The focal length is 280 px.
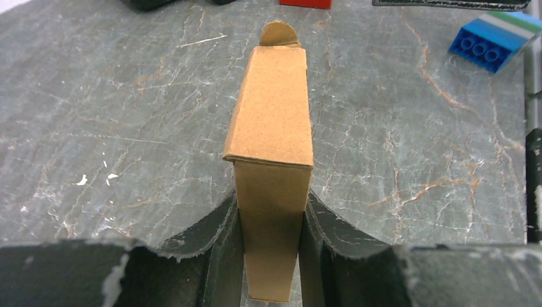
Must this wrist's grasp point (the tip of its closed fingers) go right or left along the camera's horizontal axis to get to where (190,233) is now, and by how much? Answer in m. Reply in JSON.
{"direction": "left", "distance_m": 0.024}

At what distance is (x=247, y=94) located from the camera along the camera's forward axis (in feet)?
0.353

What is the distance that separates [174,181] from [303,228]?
0.178 meters

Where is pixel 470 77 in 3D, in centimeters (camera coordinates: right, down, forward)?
(23.6, -9.4, 33.2)

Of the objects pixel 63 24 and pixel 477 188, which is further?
pixel 63 24

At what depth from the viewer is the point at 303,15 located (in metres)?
0.414

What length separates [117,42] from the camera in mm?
369

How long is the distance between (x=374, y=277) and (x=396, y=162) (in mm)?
240

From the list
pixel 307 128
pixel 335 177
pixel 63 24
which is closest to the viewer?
pixel 307 128

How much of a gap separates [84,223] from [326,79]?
0.915 ft

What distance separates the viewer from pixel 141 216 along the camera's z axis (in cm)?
22.3

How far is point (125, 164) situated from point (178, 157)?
48 millimetres

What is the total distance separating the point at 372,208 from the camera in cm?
22.9

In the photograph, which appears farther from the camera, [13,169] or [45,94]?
[45,94]

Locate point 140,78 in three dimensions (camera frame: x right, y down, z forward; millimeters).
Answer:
(-159, -89, 325)

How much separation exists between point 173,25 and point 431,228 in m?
0.405

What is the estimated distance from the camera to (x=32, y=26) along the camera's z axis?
39.0 cm

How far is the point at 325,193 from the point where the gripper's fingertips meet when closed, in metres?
0.100

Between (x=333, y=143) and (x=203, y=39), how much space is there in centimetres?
23.7

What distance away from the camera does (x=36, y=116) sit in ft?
0.944

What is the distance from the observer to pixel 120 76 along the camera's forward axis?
328mm

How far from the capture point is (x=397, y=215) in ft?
0.741

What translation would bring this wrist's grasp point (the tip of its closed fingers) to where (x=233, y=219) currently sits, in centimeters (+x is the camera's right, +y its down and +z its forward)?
(-1.3, 0.4, -5.3)

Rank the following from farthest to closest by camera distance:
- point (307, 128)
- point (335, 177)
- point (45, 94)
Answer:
point (45, 94), point (335, 177), point (307, 128)

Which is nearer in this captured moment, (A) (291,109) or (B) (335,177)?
(A) (291,109)

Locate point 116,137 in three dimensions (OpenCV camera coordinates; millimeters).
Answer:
(-157, -17, 272)

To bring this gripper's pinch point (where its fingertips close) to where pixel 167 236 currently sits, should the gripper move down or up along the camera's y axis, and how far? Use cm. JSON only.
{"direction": "down", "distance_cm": 4.5}
